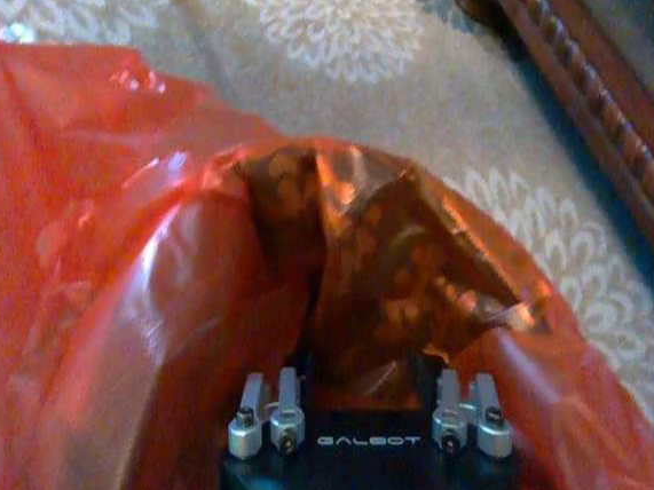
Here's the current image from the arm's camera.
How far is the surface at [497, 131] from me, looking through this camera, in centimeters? 64 cm.
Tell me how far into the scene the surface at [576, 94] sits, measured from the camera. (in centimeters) 56 cm.
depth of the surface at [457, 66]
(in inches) 27 in.
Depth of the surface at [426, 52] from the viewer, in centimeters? 68 cm.
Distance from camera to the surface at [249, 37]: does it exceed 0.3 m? Yes.
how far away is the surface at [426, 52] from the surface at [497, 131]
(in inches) 7 in.
